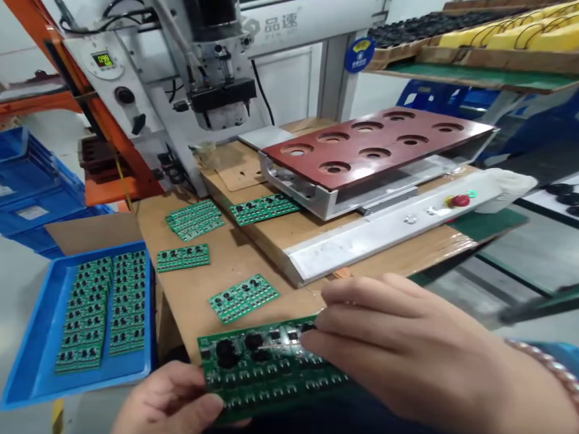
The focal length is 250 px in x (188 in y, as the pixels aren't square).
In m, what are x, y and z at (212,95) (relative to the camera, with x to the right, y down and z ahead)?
(-0.128, -0.261, 0.405)

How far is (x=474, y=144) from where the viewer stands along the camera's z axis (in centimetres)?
53.2

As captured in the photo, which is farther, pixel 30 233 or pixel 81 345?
pixel 30 233

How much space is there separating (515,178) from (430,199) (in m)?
0.23

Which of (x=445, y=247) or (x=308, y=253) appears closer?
(x=308, y=253)

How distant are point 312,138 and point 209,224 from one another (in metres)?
0.36

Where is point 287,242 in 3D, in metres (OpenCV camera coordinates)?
(-0.007, 0.060, 0.438)

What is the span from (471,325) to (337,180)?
0.977 ft

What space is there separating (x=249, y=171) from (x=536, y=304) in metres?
1.35

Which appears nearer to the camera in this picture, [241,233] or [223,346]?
[223,346]

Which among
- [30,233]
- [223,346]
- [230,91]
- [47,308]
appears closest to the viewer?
[223,346]

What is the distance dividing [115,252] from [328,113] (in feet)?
3.24

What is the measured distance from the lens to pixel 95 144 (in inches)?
35.64

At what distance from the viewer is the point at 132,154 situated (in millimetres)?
762

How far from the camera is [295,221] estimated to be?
0.47 metres

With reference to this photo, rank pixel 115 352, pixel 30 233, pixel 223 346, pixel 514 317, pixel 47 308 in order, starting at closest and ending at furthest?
pixel 223 346
pixel 115 352
pixel 47 308
pixel 30 233
pixel 514 317

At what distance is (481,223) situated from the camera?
69.0cm

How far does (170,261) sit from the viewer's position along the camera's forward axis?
53.9 centimetres

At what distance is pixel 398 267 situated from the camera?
55.6 cm

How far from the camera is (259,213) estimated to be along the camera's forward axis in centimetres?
47.7

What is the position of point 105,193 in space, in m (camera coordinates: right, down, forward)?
(-0.734, -0.126, 0.876)

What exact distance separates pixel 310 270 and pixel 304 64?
0.79 m

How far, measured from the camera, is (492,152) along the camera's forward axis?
2010 millimetres
